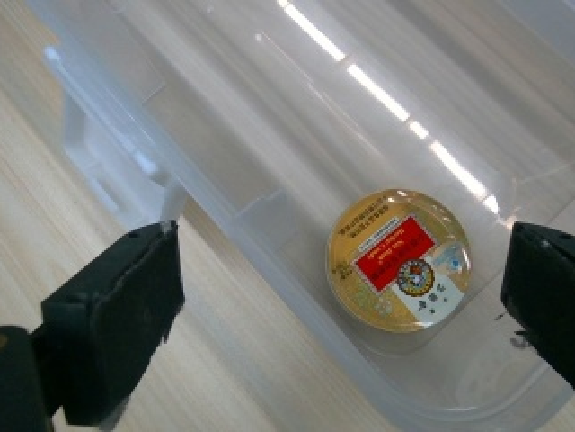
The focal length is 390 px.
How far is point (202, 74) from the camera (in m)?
0.239
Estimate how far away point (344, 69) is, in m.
0.236
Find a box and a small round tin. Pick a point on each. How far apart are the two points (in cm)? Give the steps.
Box: pixel (272, 108), depth ≈ 23.3 cm
Small round tin: pixel (398, 243), depth ≈ 18.9 cm
Offset in the image plane ≈ 10.1 cm
Depth offset = 23.3 − 18.9 = 4.4 cm
Distance = √(offset in the image plane² + depth offset²) = √(10.1² + 4.4²) = 11.0 cm
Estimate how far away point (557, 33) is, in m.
0.236
